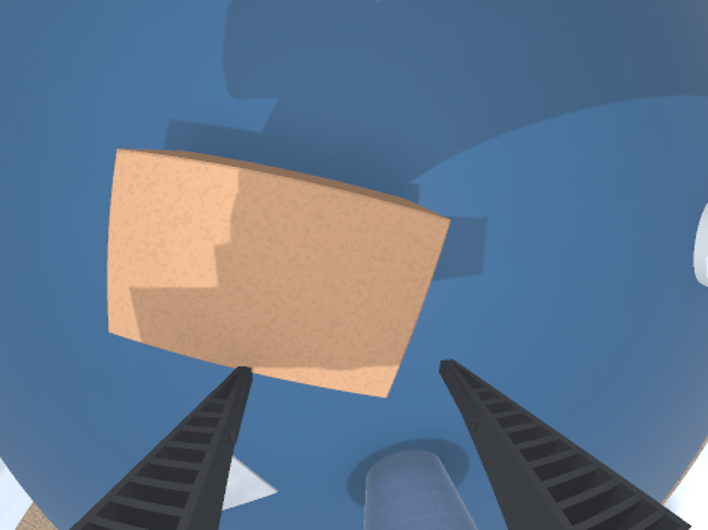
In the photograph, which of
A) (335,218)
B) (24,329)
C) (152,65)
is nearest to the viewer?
(335,218)

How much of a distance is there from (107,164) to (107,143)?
12mm

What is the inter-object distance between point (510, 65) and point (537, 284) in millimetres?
134

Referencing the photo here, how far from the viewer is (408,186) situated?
0.575ft

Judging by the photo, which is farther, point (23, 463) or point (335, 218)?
point (23, 463)

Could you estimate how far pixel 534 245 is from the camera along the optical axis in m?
0.19

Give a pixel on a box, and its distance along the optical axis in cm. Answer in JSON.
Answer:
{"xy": [266, 268], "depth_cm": 11.0}

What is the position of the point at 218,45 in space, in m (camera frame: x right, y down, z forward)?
(-0.068, -0.116, 0.144)

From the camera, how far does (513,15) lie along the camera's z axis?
15.0cm

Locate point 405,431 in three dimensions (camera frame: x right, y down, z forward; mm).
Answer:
(39, 119, 224)

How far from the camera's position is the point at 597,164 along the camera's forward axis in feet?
0.59

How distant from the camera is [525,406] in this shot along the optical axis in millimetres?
229

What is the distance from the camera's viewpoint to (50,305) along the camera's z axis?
174 mm

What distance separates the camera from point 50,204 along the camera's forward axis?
155 millimetres

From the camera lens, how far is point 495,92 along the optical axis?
0.536 ft

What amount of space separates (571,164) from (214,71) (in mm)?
213

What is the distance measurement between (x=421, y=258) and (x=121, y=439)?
27.8cm

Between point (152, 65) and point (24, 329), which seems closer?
point (152, 65)
